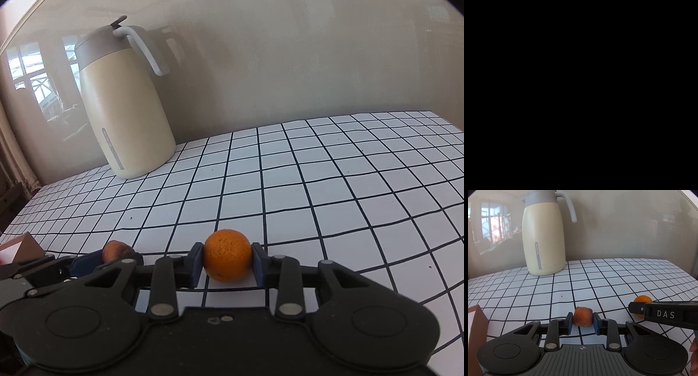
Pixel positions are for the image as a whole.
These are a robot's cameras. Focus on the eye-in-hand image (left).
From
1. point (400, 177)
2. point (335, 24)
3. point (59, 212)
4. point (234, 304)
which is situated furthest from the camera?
point (59, 212)

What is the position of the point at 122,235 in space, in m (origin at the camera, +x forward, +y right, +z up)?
(0.234, -0.130, -0.056)

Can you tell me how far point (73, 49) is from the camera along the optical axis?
33.6cm

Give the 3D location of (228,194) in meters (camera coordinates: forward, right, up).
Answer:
(0.250, -0.004, -0.008)

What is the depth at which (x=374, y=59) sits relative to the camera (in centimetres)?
31.3

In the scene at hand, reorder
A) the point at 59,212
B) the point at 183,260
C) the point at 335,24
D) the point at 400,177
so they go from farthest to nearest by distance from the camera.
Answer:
the point at 59,212 > the point at 335,24 > the point at 400,177 > the point at 183,260

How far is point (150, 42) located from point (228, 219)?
0.281 meters

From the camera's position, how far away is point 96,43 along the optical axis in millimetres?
233

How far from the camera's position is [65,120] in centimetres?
44.2

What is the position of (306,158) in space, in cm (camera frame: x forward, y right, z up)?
(27.3, 9.7, 3.9)

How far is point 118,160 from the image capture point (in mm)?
329

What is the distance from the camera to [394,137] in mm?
264

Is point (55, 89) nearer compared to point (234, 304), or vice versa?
point (234, 304)

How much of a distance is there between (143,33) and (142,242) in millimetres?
300

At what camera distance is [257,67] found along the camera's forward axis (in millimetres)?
362

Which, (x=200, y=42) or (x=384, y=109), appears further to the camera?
(x=384, y=109)

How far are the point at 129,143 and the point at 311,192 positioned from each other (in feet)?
0.907

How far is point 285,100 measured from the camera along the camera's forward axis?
39.2 cm

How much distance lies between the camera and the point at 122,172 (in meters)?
0.346

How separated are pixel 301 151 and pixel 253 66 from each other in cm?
19.8

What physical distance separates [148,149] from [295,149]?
9.08 inches

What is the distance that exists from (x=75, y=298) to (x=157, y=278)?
0.105 feet
